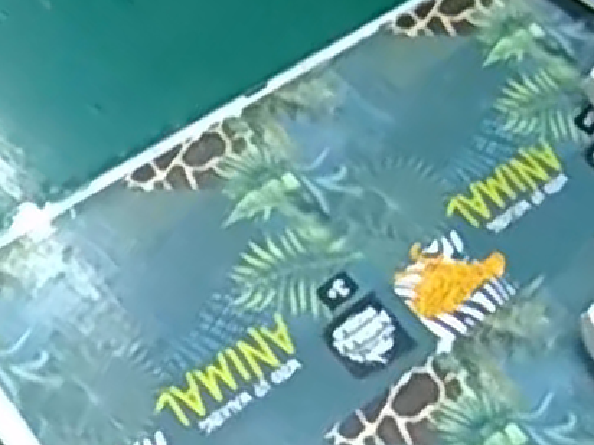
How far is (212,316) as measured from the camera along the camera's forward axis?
441 millimetres

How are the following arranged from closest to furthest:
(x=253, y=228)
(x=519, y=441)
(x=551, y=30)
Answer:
(x=519, y=441) < (x=253, y=228) < (x=551, y=30)

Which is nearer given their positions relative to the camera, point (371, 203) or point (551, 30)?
point (371, 203)

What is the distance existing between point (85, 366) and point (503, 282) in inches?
6.64

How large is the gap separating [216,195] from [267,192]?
0.069 ft

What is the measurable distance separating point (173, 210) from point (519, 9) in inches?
7.68

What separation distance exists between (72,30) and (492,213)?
0.209 metres

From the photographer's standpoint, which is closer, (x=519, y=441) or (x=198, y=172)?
(x=519, y=441)

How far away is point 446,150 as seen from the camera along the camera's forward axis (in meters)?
0.485

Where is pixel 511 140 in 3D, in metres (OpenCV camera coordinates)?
(0.094, -0.036, 0.488)

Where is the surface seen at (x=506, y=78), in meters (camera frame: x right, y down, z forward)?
(0.096, -0.066, 0.507)

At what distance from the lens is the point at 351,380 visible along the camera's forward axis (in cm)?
42.9

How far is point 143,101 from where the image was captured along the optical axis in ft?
1.617

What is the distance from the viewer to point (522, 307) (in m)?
0.446

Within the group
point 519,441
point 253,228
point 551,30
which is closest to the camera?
point 519,441

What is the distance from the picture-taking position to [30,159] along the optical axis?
478mm

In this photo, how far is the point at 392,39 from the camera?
0.517 metres

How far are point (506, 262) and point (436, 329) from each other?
0.044 meters

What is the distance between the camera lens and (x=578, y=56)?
0.514 meters

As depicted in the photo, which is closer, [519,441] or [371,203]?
[519,441]

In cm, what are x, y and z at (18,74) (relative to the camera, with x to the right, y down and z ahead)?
(-12.4, -6.6, 50.4)

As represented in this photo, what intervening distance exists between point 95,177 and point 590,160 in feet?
0.699

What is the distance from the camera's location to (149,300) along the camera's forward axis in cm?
44.4
